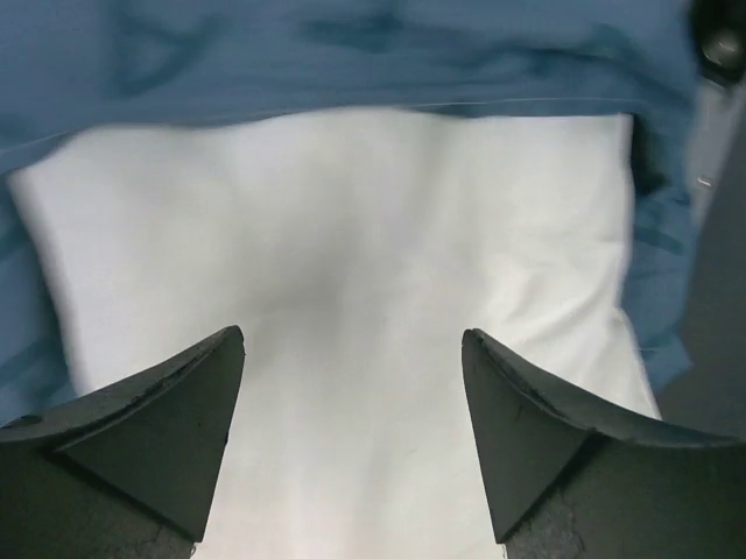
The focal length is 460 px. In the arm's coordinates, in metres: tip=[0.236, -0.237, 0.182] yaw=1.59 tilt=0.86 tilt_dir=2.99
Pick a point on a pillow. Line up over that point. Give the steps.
Pillow: at (351, 233)
Spot straight below the gripper: (330, 307)
Offset right in the picture ~ 0.011 m
Offset up in the picture ~ 0.040 m
Picture right, in the arm's axes = (cos(yaw), sin(yaw)) = (cos(1.59), sin(1.59)) = (-0.019, 1.000)
Picture up, in the arm's axes = (-sin(yaw), cos(yaw)) = (-1.000, -0.019)
Move = offset right * picture right + offset up * picture up = 0.011 * (-0.019, 1.000) + 0.040 * (-1.000, -0.019) = (-0.040, 0.010) m
Target = tip + move = (0.236, -0.237) + (-0.040, 0.010) = (0.196, -0.227) m
Length of the move = sqrt((-0.040)**2 + 0.010**2) = 0.041 m
Already lined up (within 0.02 m)? 0.041 >= 0.02, so no
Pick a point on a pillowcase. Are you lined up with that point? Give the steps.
Pillowcase: at (351, 48)
Spot straight below the gripper: (330, 307)
Offset right in the picture ~ 0.007 m
Offset up in the picture ~ 0.127 m
Picture right, in the arm's axes = (cos(yaw), sin(yaw)) = (cos(1.59), sin(1.59)) = (-0.019, 1.000)
Picture up, in the arm's axes = (-sin(yaw), cos(yaw)) = (-1.000, -0.019)
Move = offset right * picture right + offset up * picture up = 0.007 * (-0.019, 1.000) + 0.127 * (-1.000, -0.019) = (-0.127, 0.005) m
Target = tip + move = (0.236, -0.237) + (-0.127, 0.005) = (0.109, -0.232) m
Length of the move = sqrt((-0.127)**2 + 0.005**2) = 0.127 m
Lined up (within 0.02 m)? 0.127 >= 0.02, so no
